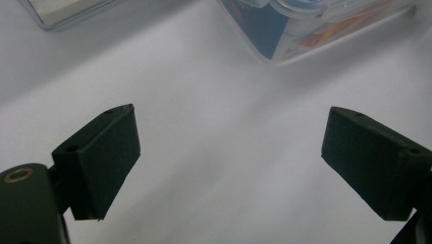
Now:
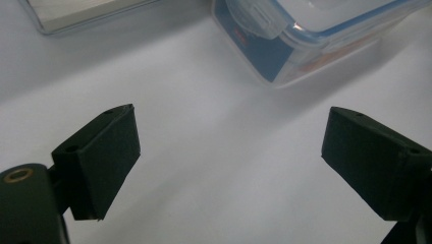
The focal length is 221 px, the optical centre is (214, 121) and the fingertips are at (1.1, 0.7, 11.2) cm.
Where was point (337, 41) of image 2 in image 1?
[337, 5]
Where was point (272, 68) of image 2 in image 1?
[269, 43]
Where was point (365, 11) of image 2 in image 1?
out of view
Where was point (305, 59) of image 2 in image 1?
[304, 30]
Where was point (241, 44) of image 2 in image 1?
[238, 18]
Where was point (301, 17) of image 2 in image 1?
out of view
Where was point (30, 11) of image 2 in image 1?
[28, 7]
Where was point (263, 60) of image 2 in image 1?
[259, 35]
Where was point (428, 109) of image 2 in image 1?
out of view
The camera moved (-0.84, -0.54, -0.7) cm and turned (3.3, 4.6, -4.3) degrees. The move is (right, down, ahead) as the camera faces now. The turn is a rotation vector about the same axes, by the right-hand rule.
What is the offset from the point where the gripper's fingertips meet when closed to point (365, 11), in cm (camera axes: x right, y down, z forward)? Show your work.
Match in image 1: out of view, so can't triangulate
Depth ≈ 15.4 cm
Right of the camera ≈ 10.6 cm
Down from the camera ≈ -7.8 cm
From the fingertips = (right, down, depth) − fingertips = (10.6, -7.8, 15.4) − (1.1, 0.7, 11.2) = (9.5, -8.5, 4.2) cm
If I closed now, would that point be between the fingertips? no
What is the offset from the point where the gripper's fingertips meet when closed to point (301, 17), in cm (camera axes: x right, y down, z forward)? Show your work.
Match in image 1: out of view, so can't triangulate
Depth ≈ 14.1 cm
Right of the camera = (x − centre x) × depth / focal length = (301 − 214) × 14.1 / 221 = 5.6 cm
Down from the camera = (y − centre y) × depth / focal length = (17 − 121) × 14.1 / 221 = -6.6 cm
From the fingertips = (right, down, depth) − fingertips = (5.6, -6.6, 14.1) − (1.1, 0.7, 11.2) = (4.5, -7.3, 2.9) cm
If I closed now, would that point be between the fingertips? no
